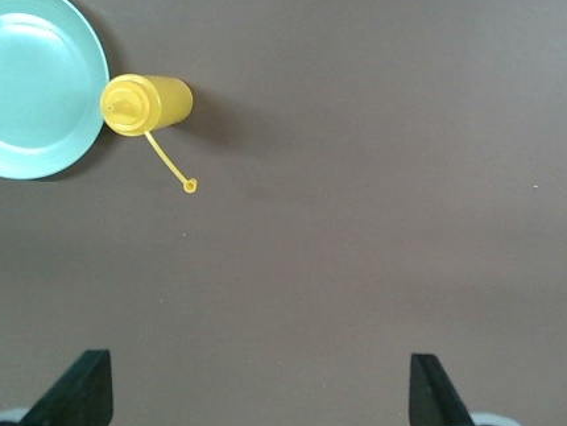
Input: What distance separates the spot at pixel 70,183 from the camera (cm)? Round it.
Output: Estimated at 56 cm.
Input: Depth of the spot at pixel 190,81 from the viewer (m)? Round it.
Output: 0.52 m.
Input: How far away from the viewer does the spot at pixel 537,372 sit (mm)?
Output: That's 587 mm.
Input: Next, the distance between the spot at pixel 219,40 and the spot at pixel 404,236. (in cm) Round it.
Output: My estimate is 28 cm.
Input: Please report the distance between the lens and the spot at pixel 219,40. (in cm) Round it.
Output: 51 cm, roughly.
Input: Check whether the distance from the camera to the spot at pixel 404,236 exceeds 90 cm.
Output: No
